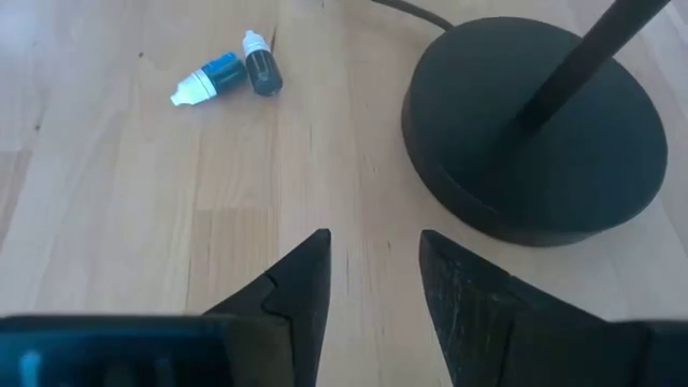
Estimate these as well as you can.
how long the white cap at x=197, y=90 is? Answer in a sentence.
The longest measurement of the white cap at x=197, y=90 is around 25 mm.
Any idea how wide the small dark food coloring bottle at x=261, y=65 is? Answer in a sentence.
The true width of the small dark food coloring bottle at x=261, y=65 is 18 mm.
How wide is the white cap at x=197, y=90, so I know how far to open the claw? Answer in a sentence.
Edge to edge, the white cap at x=197, y=90 spans 15 mm.
In three-dimensional space, how far apart are the white cap at x=197, y=90 and the small dark food coloring bottle at x=261, y=65? Answer in a sentence.
Measured point to point, the white cap at x=197, y=90 and the small dark food coloring bottle at x=261, y=65 are 42 mm apart.
